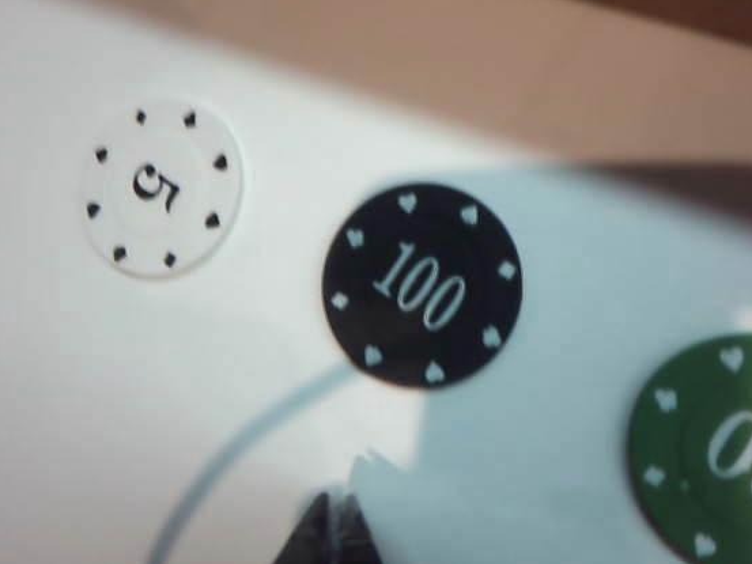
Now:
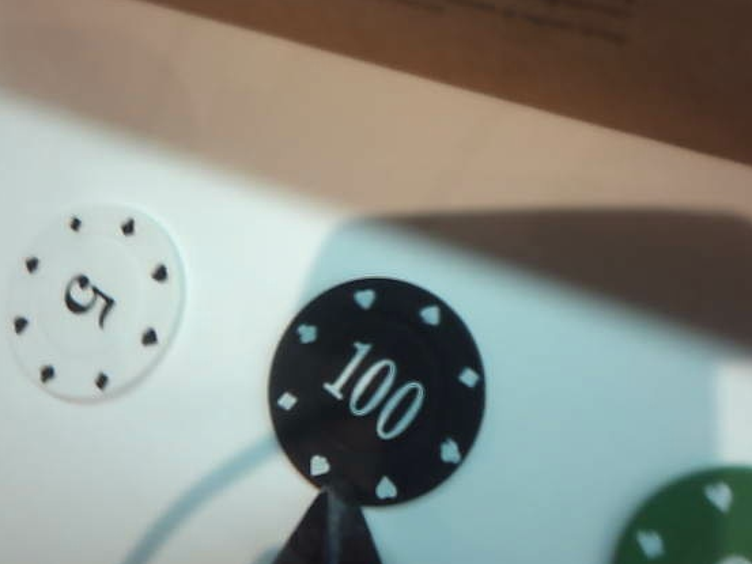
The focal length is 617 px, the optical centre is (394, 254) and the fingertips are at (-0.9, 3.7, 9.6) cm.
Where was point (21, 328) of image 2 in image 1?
[93, 213]
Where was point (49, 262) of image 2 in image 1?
[117, 153]
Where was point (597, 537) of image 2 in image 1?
[617, 398]
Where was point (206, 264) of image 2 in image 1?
[263, 158]
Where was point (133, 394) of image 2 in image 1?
[198, 272]
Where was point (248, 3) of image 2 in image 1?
out of view
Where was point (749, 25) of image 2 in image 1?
out of view
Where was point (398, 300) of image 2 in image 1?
[440, 203]
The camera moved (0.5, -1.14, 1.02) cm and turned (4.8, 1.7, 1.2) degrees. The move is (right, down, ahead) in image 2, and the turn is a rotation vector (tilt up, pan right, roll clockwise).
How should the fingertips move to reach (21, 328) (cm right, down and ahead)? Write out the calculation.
Match in image 1: (93, 213)
Lens distortion: small
Without the rotation = (93, 213) rotated by (-4.8, -1.7, -1.2) degrees = (70, 271)
Disparity in y = 271 − 328 = -57 px
Pixels from centre = 271 − 254 = 17 px
Depth = (focal length × move down − pixels from centre × move ahead) ÷ disparity = (617 × (-1.14) − 17 × 1.02) ÷ (-57) = (-703.38 − 17.34) ÷ (-57) = -720.72 ÷ (-57) = 12.6 cm
Right of the camera = (x − centre x) × depth ÷ focal length = (21 − 394) × 12.6 ÷ 617 = -7.6 cm
Down from the camera = (y − centre y) × depth ÷ focal length = (328 − 254) × 12.6 ÷ 617 = 1.5 cm
From the fingertips = (right, down, depth) − fingertips = (-7.6, 1.5, 12.6) − (-0.9, 3.7, 9.6) = (-6.7, -2.2, 3.0) cm
Would the fingertips close on that exact spot? no
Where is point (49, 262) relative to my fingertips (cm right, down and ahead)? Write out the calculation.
Match in image 1: (117, 153)
Lens distortion: small
Without the rotation = (117, 153) rotated by (-4.8, -1.7, -1.2) degrees = (96, 210)
Disparity in y = 210 − 262 = -52 px
Pixels from centre = 210 − 254 = -44 px
Depth = (focal length × move down − pixels from centre × move ahead) ÷ disparity = (617 × (-1.14) − (-44) × 1.02) ÷ (-52) = (-703.38 − (-44.88)) ÷ (-52) = -658.5 ÷ (-52) = 12.7 cm
Right of the camera = (x − centre x) × depth ÷ focal length = (49 − 394) × 12.7 ÷ 617 = -7.1 cm
Down from the camera = (y − centre y) × depth ÷ focal length = (262 − 254) × 12.7 ÷ 617 = 0.2 cm
From the fingertips = (right, down, depth) − fingertips = (-7.1, 0.2, 12.7) − (-0.9, 3.7, 9.6) = (-6.2, -3.5, 3.1) cm
Would the fingertips close on that exact spot? no
